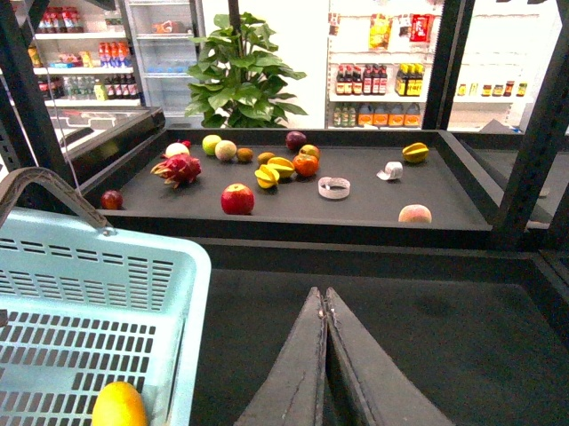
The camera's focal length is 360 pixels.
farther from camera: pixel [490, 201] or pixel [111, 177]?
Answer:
pixel [111, 177]
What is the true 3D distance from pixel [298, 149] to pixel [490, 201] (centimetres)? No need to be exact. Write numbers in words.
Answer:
seventy centimetres
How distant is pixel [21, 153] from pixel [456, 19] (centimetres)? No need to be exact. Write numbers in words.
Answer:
one hundred seventy centimetres
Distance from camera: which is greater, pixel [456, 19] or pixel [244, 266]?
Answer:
pixel [456, 19]
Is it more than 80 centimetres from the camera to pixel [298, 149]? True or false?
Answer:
true
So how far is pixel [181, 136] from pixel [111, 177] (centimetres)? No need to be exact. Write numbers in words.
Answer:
forty-three centimetres
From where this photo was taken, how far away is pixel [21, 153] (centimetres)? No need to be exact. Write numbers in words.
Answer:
seventy-four centimetres
